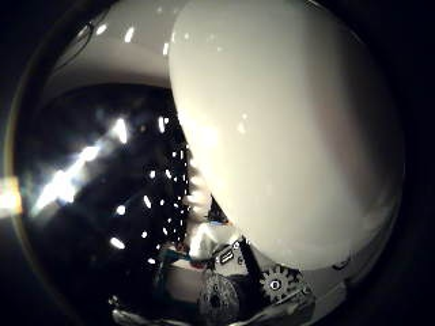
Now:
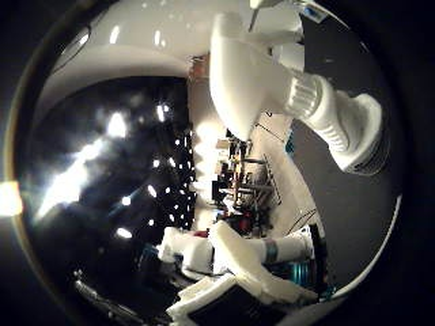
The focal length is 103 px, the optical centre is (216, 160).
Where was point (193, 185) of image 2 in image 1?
[187, 198]
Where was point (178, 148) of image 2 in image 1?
[175, 160]
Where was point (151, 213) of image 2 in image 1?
[145, 225]
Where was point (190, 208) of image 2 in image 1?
[183, 222]
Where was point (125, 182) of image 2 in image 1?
[123, 188]
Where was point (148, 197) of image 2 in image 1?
[143, 207]
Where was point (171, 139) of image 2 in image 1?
[169, 150]
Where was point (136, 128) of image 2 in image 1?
[136, 135]
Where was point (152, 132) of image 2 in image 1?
[151, 141]
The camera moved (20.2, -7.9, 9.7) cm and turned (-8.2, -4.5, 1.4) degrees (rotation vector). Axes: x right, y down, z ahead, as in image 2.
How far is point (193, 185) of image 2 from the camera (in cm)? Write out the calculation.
Match in image 1: (187, 198)
Lens distortion: small
Without the rotation = (187, 198) rotated by (8.2, 4.5, -1.4) degrees = (197, 182)
Disparity in x = 197 - 193 = 4 px, too small to triangulate
Depth ≈ 708.0 cm
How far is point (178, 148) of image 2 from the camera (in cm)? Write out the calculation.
Match in image 1: (175, 160)
Lens distortion: small
Without the rotation = (175, 160) rotated by (8.2, 4.5, -1.4) degrees = (184, 146)
Disparity in x = 184 - 178 = 6 px, too small to triangulate
Depth ≈ 514.3 cm
